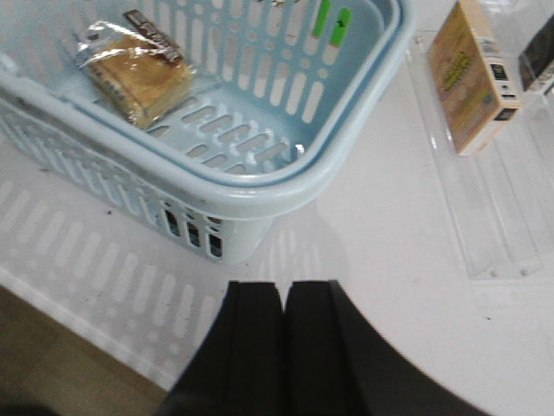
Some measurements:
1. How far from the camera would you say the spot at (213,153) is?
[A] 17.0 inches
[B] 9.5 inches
[A]
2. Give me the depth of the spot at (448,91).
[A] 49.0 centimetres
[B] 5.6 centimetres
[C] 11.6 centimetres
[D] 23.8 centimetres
[A]
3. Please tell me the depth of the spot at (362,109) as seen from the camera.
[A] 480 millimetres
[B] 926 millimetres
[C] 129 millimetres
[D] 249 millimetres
[D]
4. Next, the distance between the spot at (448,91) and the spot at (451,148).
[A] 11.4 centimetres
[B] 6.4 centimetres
[B]
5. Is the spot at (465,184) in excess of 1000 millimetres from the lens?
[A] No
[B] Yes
[A]
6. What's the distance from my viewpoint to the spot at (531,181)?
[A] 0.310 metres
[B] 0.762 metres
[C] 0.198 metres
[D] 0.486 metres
[D]
